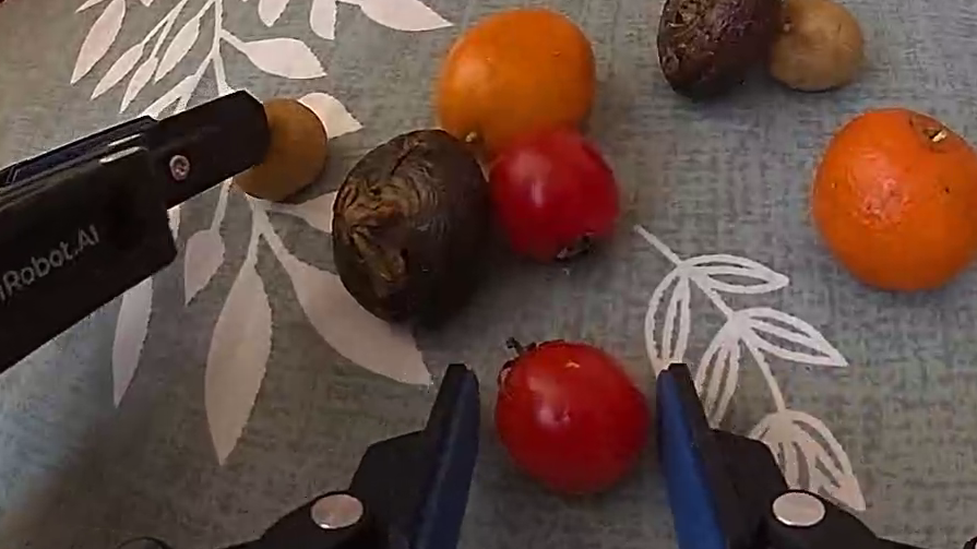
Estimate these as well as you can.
Question: What width must the gripper clear to close on the tomato @ (571, 416) (inches)? Round it. Just the number.
Answer: 1

